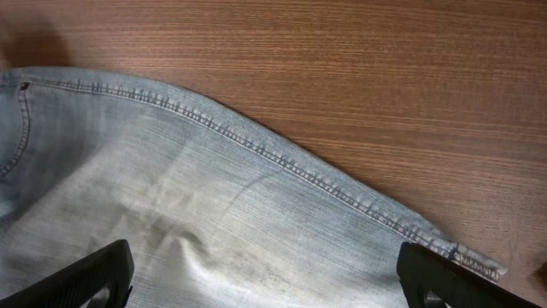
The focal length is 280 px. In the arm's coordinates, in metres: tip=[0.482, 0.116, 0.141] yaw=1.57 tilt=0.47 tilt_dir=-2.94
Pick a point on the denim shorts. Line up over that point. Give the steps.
Denim shorts: at (135, 163)
Where the gripper would land: (289, 198)
Gap right in the image ≈ -0.145 m
Gap up in the image ≈ 0.029 m
Image right, in the arm's axes = (cos(yaw), sin(yaw)) = (cos(1.57), sin(1.57)) = (0.001, 1.000)
Image up, in the arm's axes = (-sin(yaw), cos(yaw)) = (-1.000, 0.001)
Move = gap right × image right + gap up × image up = -0.145 × (0.001, 1.000) + 0.029 × (-1.000, 0.001) = (-0.029, -0.145) m
Goal = tip + move = (0.482, 0.116) + (-0.029, -0.145) = (0.453, -0.029) m
Length of the move = √((-0.029)² + (-0.145)²) = 0.148 m
Lined up already (within 0.02 m)? 0.148 ≥ 0.02, so no
